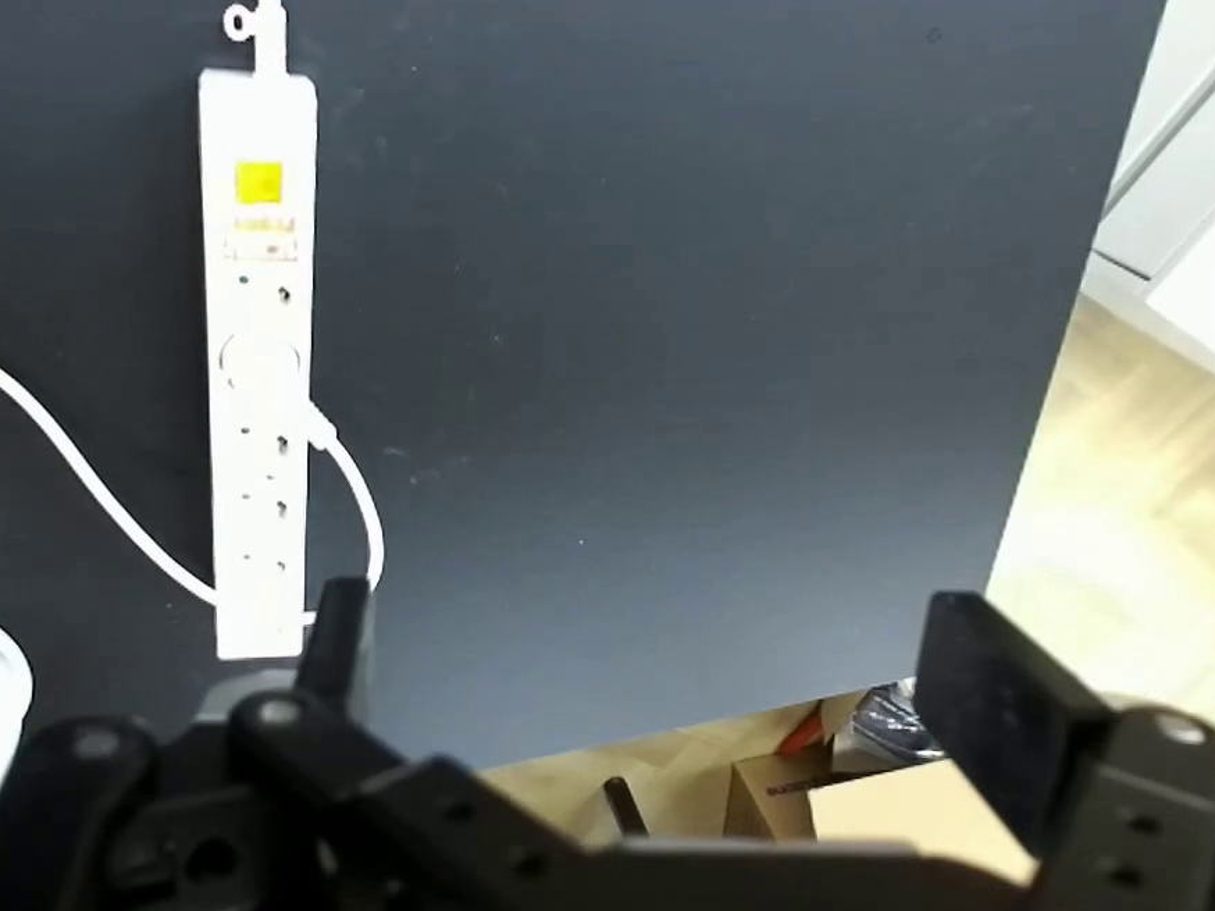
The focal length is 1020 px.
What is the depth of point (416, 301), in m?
0.542
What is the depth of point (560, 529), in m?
0.652
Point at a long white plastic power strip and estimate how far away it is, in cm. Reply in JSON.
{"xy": [260, 106], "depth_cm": 44.4}
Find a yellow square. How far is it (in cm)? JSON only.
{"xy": [260, 175], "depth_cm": 45.6}
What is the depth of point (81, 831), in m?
0.094
